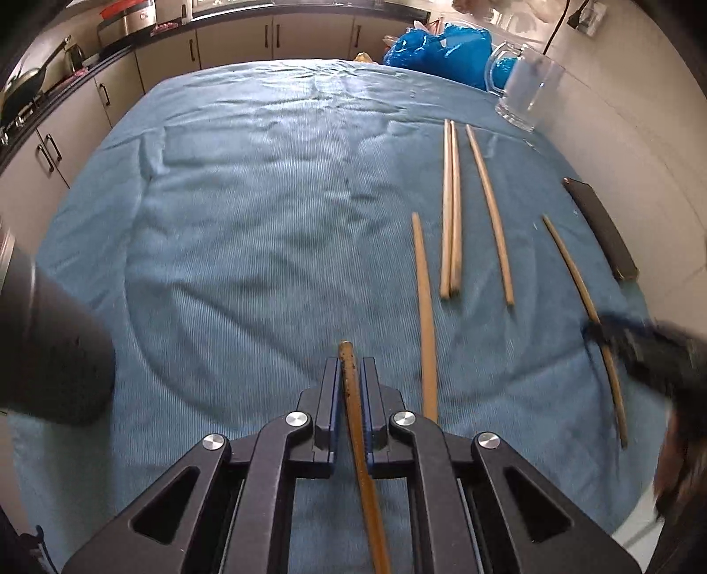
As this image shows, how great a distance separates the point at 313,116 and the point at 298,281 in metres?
0.190

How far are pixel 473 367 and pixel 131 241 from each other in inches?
9.30

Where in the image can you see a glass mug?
[526, 88]

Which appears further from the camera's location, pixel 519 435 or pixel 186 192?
pixel 186 192

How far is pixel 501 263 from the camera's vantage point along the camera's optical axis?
17.3cm

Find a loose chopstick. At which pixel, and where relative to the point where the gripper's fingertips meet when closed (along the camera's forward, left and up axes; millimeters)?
[425, 309], offset (18, -42, 27)

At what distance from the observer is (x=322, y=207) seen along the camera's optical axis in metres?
0.172

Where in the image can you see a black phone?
[601,228]

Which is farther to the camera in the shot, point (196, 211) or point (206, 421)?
point (196, 211)

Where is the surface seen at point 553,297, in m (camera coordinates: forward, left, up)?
(0.171, -0.160, -0.002)

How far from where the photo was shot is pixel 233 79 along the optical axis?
267 millimetres

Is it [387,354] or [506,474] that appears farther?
[387,354]

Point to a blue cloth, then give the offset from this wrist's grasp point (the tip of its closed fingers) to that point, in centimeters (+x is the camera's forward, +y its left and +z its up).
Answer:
[248,212], offset (3.2, 6.7, 8.9)

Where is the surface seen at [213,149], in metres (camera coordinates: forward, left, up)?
(0.190, 0.120, 0.128)

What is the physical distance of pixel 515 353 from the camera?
0.146m

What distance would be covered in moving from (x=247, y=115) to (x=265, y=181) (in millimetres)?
119

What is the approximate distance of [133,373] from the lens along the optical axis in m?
0.107

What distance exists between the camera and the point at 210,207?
0.161 metres

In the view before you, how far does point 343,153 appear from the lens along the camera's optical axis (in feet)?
0.664

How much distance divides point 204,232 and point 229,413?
0.362ft

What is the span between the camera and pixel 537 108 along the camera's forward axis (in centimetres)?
29.3
